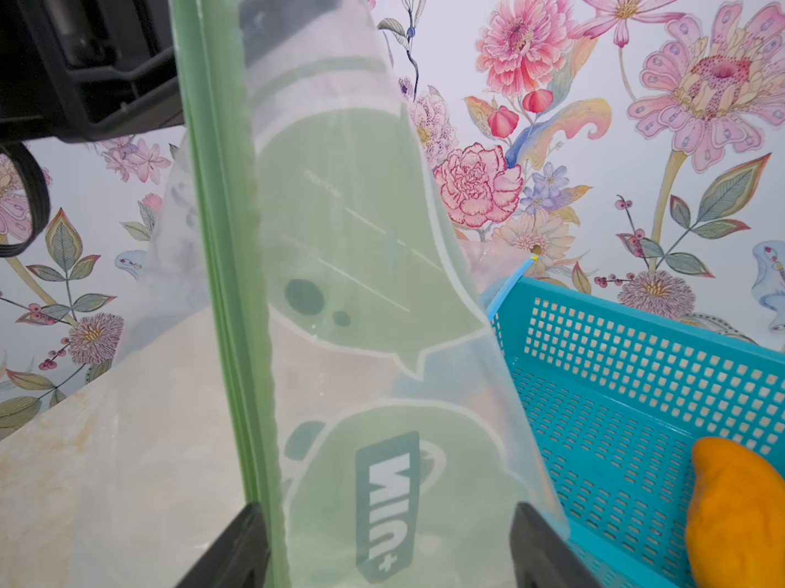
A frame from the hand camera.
**Question:** Along the gripper's forward direction, how far do the fingertips have left to the smooth oblong mango at (749, 534)?
**Answer:** ~4.5 in.

**Question:** lateral/vertical alignment correction for the smooth oblong mango at (749, 534)
**Answer:** 10.1 in to the right; 6.5 in down.

